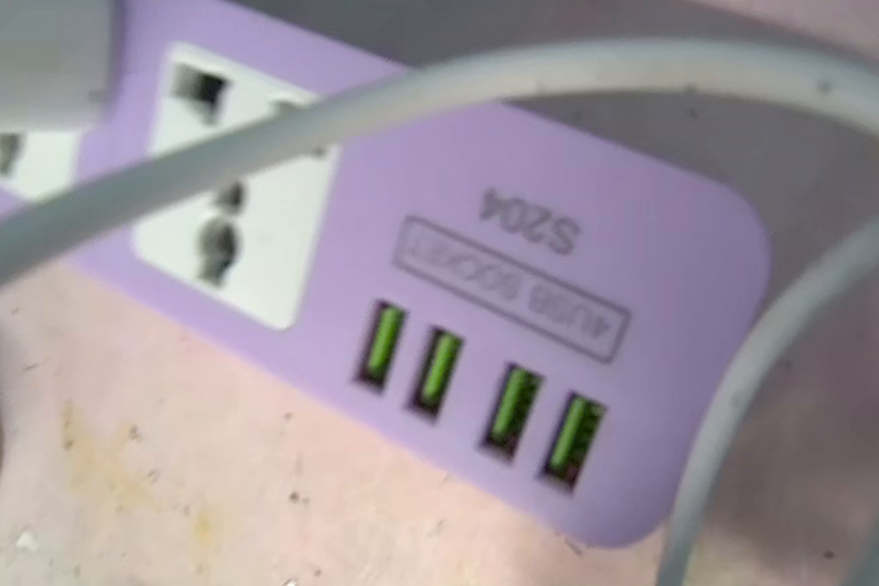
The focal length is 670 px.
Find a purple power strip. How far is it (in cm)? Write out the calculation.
Position in the image: (539, 241)
Opposite edges: (354, 416), (518, 109)
Size in the image = sqrt((518 - 354)^2 + (416 - 109)^2) = 348 px
Real size ≈ 4.7 cm
Depth = focal length * real size / size in the image = 670 * 4.7 / 348 = 9.0 cm
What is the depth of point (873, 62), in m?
0.100
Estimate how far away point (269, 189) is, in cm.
10.1
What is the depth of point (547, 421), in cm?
9.1
